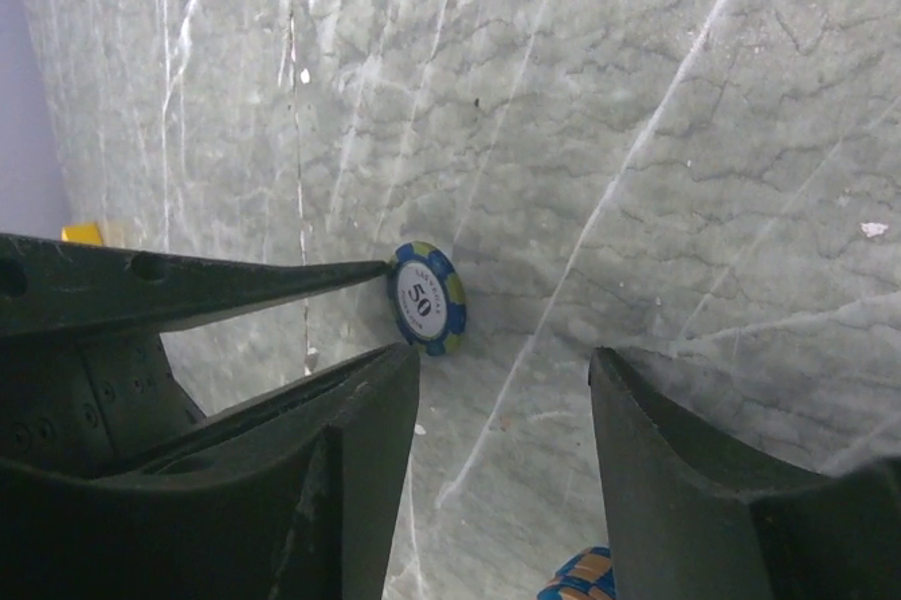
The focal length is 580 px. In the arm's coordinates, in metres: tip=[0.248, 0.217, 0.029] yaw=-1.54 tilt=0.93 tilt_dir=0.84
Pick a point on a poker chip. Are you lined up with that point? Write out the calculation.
Poker chip: at (424, 286)
Where the gripper would land if lowered straight down: (556, 336)
Offset right in the picture: about -0.056 m
Offset up in the picture: about 0.004 m
Picture right, in the arm's axes = (cos(yaw), sin(yaw)) = (cos(-1.54), sin(-1.54)) = (0.031, -1.000)
Picture up, in the arm's axes = (-sin(yaw), cos(yaw)) = (1.000, 0.031)
Move = offset right * picture right + offset up * picture up = -0.056 * (0.031, -1.000) + 0.004 * (1.000, 0.031) = (0.002, 0.056) m
Goal = tip + move = (0.248, 0.217) + (0.002, 0.056) = (0.250, 0.273) m
Length of the move = sqrt(0.002^2 + 0.056^2) = 0.056 m
Lined up (within 0.02 m)? 0.056 >= 0.02, so no
